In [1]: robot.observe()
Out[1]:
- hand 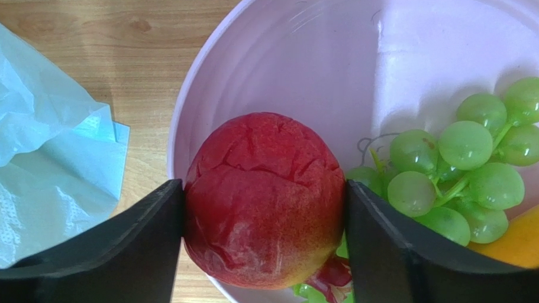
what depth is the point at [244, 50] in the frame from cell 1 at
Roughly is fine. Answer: about 16cm
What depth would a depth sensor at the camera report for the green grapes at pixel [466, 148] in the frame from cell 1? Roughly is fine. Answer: about 14cm
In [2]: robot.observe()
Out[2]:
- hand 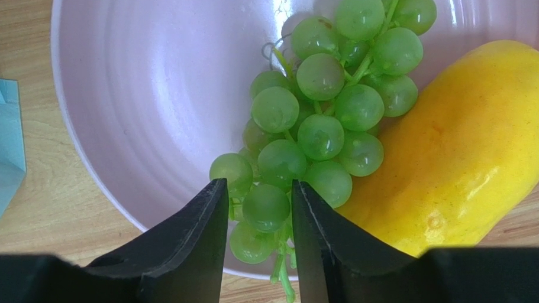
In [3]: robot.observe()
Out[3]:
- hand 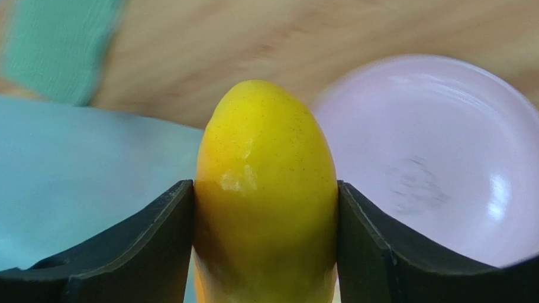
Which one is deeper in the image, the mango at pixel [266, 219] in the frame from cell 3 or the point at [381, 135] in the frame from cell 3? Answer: the point at [381, 135] in the frame from cell 3
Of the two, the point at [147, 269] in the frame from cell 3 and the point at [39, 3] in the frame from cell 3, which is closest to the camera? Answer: the point at [147, 269] in the frame from cell 3
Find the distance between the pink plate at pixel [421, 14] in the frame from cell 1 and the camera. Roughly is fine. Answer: about 15cm
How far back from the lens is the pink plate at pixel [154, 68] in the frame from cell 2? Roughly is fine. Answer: about 17cm
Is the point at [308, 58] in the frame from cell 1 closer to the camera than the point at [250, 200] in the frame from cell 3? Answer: no
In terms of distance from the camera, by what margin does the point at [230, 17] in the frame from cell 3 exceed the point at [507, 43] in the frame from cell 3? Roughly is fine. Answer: about 15cm
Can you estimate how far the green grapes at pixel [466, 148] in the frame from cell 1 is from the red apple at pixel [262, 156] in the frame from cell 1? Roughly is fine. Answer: about 8cm
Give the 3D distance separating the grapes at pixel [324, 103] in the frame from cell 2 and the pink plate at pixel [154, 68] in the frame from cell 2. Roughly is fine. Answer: about 8cm
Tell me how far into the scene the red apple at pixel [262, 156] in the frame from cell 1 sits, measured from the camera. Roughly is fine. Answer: about 13cm
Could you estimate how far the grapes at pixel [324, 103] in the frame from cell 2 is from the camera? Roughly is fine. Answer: about 15cm
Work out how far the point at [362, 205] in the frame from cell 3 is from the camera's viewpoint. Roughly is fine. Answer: about 11cm
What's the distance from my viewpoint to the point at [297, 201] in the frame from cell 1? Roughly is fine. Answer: about 13cm
